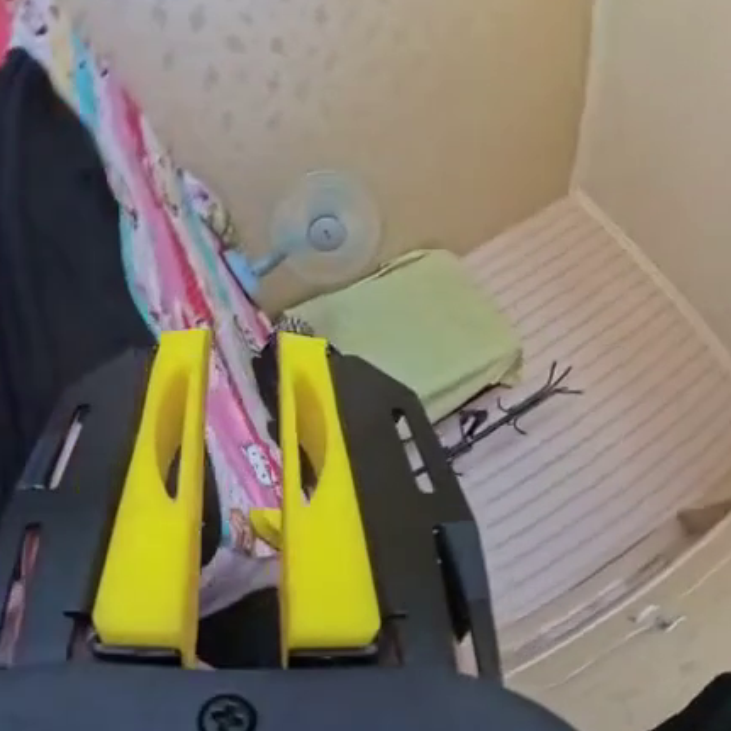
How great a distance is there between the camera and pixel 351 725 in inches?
1.89

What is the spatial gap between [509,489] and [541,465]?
24.8cm

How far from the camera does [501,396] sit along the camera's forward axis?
10.028 feet

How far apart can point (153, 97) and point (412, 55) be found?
122.7 centimetres

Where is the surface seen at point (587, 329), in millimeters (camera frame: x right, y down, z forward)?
(1527, -226, 3147)

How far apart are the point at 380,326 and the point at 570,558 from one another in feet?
6.074

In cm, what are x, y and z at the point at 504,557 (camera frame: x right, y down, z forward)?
(87.9, 114.0, 276.7)

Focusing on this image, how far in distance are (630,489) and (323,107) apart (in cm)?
275.7

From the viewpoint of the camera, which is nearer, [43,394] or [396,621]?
[396,621]

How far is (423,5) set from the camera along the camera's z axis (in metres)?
1.805

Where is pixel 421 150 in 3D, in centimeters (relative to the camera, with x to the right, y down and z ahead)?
(35.1, -118.1, 252.3)

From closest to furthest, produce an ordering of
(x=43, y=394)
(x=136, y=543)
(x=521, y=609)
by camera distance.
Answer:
(x=136, y=543) → (x=43, y=394) → (x=521, y=609)

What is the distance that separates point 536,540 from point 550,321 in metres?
1.413

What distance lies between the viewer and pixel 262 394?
1214 mm

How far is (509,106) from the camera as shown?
2.549 meters

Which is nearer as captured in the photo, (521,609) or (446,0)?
(446,0)

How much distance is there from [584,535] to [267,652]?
2.656 m

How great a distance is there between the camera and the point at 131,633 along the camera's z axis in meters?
0.057

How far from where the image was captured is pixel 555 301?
10.683ft

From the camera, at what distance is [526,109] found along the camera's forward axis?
2.630 meters

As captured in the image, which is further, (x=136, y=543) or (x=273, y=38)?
(x=273, y=38)

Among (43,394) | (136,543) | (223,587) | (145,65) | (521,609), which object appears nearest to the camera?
(136,543)

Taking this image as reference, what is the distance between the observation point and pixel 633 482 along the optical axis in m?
2.757
